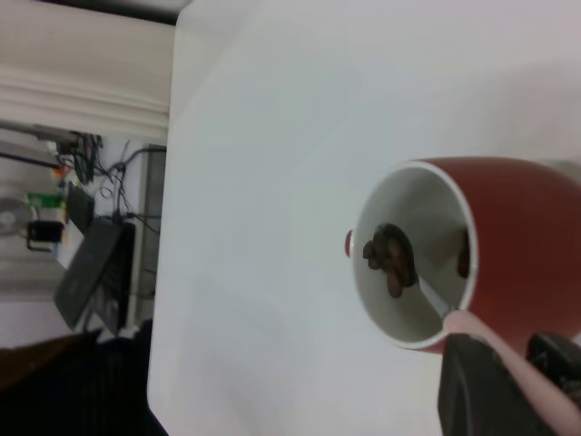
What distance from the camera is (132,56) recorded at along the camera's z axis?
754 mm

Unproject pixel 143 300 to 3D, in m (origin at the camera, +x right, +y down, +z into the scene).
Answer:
(-0.315, 0.171, 1.225)

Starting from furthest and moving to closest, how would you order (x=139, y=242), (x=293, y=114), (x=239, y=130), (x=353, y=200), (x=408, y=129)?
(x=139, y=242), (x=239, y=130), (x=293, y=114), (x=353, y=200), (x=408, y=129)

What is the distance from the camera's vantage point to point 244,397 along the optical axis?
1.811ft

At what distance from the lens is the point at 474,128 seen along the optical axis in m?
0.312

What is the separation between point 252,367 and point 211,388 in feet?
0.362

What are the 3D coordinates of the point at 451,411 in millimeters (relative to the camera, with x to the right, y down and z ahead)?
(35, 39, 116)

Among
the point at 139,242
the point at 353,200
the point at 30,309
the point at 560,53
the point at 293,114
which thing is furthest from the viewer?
the point at 30,309

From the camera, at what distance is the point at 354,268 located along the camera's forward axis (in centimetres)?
26.1

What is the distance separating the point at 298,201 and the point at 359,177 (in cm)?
8.6

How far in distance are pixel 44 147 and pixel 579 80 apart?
70.61 inches

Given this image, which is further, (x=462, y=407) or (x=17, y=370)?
(x=17, y=370)

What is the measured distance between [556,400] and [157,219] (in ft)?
3.739

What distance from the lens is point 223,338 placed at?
23.68 inches

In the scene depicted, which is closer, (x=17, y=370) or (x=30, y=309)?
(x=17, y=370)

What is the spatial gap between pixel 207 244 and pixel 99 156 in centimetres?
98.5

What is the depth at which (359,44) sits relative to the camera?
16.15 inches

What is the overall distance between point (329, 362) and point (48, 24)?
55.5 cm

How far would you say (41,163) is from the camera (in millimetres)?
1633

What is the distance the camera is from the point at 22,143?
1.717m

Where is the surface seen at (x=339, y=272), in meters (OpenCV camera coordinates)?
(0.040, 0.038, 0.419)

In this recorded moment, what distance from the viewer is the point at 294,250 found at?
47.9 cm

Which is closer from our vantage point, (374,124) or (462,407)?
(462,407)
